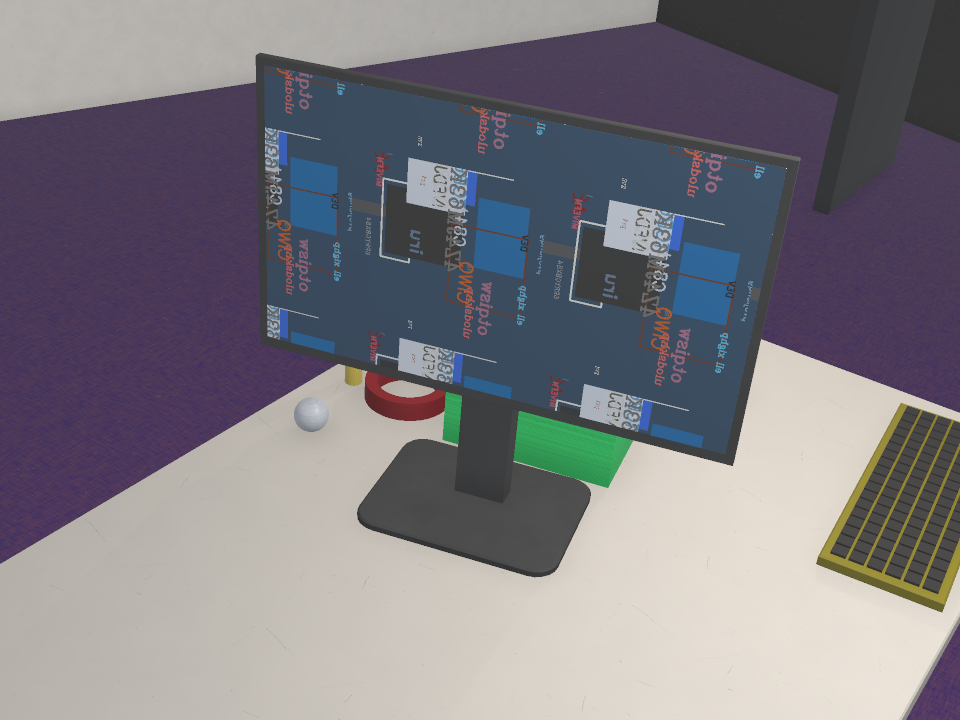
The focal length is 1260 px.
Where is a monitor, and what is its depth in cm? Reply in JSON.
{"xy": [512, 284], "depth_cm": 120.3}
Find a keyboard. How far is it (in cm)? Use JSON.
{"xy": [904, 512], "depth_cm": 137.5}
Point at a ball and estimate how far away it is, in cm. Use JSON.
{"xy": [311, 414], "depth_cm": 142.5}
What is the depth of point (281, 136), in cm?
121.4
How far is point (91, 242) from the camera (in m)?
3.568
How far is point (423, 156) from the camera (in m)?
1.171
